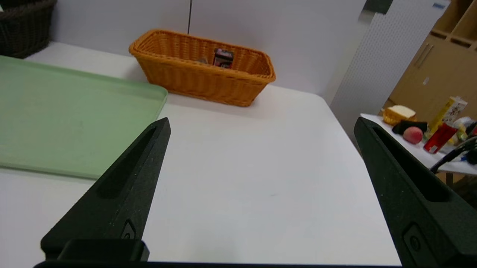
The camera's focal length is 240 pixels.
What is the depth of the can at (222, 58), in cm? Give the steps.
Physical size ≈ 4.2 cm
Edges: (214, 56), (232, 61)
Size in the image = √((232 − 214)² + (61 − 56)²) = 19 px
Distance from the camera = focal length × physical size / size in the image = 240 × 4.2 / 19 = 53.1 cm
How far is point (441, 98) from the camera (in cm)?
180.8
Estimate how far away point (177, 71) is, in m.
0.47
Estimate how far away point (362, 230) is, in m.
0.33
